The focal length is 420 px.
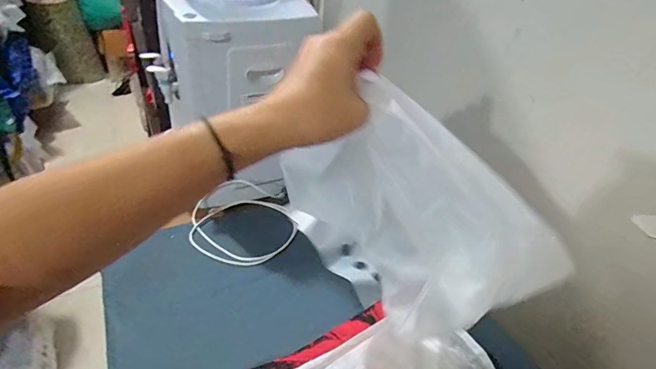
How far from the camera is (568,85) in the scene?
0.543 metres

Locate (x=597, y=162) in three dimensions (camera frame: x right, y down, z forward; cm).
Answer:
(32.9, -2.7, 51.7)

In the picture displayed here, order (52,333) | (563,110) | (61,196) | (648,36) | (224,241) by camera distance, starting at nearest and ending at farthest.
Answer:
(61,196) < (648,36) < (563,110) < (224,241) < (52,333)

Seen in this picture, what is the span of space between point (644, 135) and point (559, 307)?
0.267 metres

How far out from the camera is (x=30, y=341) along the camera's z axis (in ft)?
4.113

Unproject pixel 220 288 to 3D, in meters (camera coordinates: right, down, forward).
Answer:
(-0.202, 0.196, 0.792)

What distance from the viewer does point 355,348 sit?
473 mm

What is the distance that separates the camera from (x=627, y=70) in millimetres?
473

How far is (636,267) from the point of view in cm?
50.2

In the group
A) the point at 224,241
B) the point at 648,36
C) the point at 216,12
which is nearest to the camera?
the point at 648,36

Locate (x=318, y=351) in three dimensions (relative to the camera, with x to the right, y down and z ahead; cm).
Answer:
(-1.1, 19.6, 49.7)

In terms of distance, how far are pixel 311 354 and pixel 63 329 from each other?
1420mm

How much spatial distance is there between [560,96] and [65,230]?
0.568m

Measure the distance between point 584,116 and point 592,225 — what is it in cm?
13.7

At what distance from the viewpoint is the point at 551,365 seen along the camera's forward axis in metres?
0.623

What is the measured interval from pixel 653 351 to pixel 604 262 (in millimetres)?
114

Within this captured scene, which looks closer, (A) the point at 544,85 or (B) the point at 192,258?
(A) the point at 544,85

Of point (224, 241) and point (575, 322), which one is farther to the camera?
point (224, 241)

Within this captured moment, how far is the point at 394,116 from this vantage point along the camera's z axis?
0.301 metres

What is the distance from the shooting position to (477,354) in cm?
45.6

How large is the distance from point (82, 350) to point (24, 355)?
433 millimetres

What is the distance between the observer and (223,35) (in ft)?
2.553

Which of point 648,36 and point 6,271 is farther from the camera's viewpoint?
point 648,36
